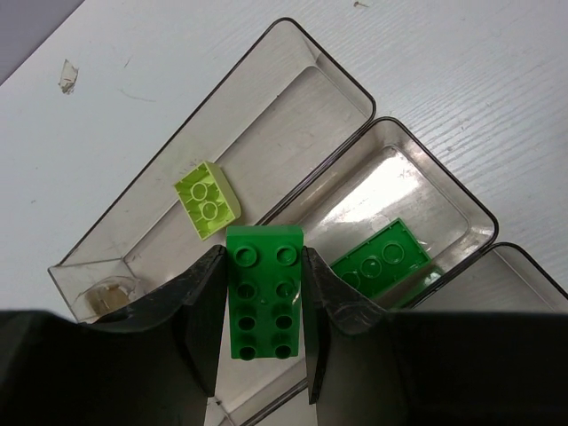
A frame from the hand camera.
viewer distance to pixel [158, 311]: 7.9 centimeters
range pixel [139, 154] to pixel [189, 330]: 24.4 centimeters
pixel [305, 43] depth estimate: 20.0 centimeters
farther object (pixel [139, 154] | pixel [216, 105]): Pixel [139, 154]
pixel [140, 28] range from camera: 29.5 centimeters
pixel [189, 330] distance to camera: 8.4 centimeters
pixel [158, 311] ↔ pixel [228, 88] distance: 16.0 centimeters
